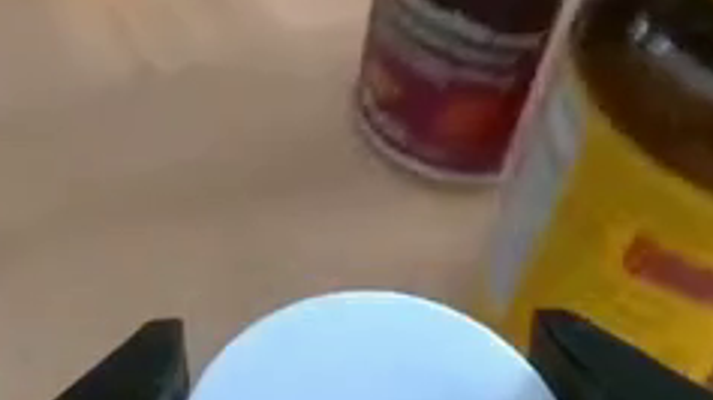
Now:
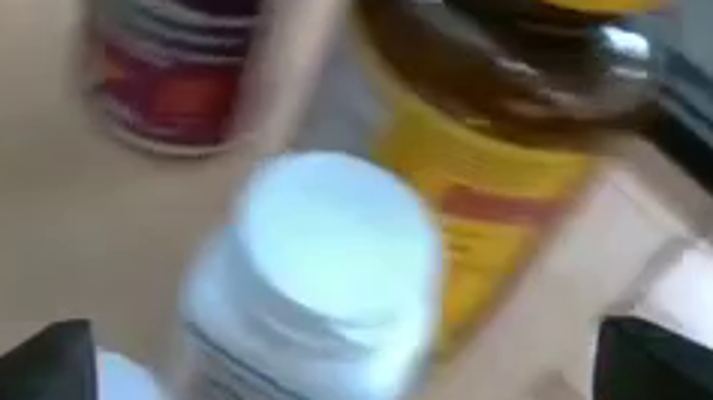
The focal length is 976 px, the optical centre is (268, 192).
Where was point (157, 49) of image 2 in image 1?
[438, 65]
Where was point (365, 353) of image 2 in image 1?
hidden
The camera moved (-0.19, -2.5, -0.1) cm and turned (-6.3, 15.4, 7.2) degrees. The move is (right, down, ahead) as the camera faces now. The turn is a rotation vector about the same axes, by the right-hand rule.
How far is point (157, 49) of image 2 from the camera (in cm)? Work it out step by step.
Match in image 1: (438, 65)
Lens distortion: small
Without the rotation = (438, 65) rotated by (6.3, -15.4, -7.2) degrees = (151, -49)
Parallax in y = -49 - 49 = -98 px
Pixels from centre = -49 - 192 = -241 px
Depth = (focal length * move down - pixels from centre * move ahead) / parallax = (976 * (-2.5) - (-241) * (-0.1)) / (-98) = (-2440 - 24.1) / (-98) = -2464.1 / (-98) = 25.1 cm
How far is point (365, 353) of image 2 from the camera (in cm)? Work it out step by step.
Match in image 1: hidden, so can't triangulate
Depth ≈ 18.2 cm
